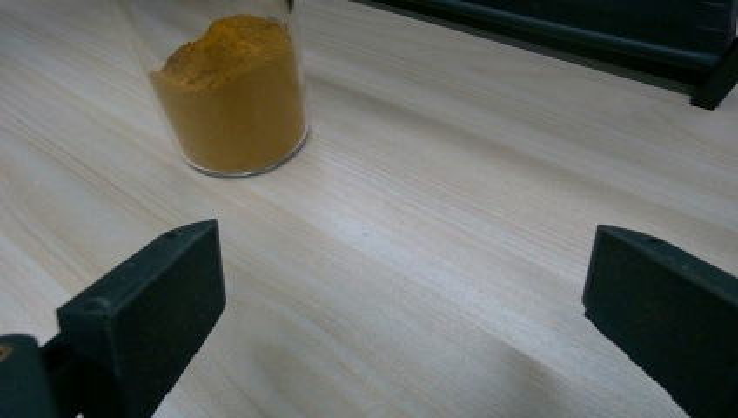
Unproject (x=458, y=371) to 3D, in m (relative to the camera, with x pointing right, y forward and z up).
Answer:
(0.037, 0.154, -0.066)

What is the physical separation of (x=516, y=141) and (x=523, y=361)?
0.470 ft

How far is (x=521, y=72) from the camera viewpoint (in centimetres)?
30.1

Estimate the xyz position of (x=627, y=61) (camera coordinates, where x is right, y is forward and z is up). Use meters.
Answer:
(0.202, 0.292, 0.114)

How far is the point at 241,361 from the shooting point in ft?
0.517

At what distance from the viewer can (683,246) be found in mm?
191

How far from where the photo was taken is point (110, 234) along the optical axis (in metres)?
0.202

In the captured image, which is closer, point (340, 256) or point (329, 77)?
point (340, 256)

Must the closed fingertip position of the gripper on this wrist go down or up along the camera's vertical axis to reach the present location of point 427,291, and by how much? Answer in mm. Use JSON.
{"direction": "down", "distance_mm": 32}

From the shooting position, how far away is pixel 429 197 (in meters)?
0.217

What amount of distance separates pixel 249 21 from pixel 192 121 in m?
0.061

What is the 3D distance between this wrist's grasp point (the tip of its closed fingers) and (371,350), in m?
0.072

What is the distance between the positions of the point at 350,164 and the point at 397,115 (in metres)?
0.059

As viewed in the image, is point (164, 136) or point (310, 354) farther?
point (164, 136)

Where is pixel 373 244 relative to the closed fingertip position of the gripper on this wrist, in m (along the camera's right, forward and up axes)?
(-0.006, 0.084, -0.012)

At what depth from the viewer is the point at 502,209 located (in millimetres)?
210

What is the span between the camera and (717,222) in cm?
20.0

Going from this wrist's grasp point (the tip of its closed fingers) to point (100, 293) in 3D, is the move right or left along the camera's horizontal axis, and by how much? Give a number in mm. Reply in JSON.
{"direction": "left", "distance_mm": 50}

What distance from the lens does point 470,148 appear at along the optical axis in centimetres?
24.3

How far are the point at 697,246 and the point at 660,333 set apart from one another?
6.18 inches

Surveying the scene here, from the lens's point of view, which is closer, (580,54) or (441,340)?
(441,340)

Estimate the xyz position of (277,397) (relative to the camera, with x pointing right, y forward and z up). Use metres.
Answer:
(-0.036, 0.148, -0.074)

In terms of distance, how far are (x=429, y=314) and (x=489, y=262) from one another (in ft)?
0.140

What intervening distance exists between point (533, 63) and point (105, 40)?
1.252ft

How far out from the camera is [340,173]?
0.756ft
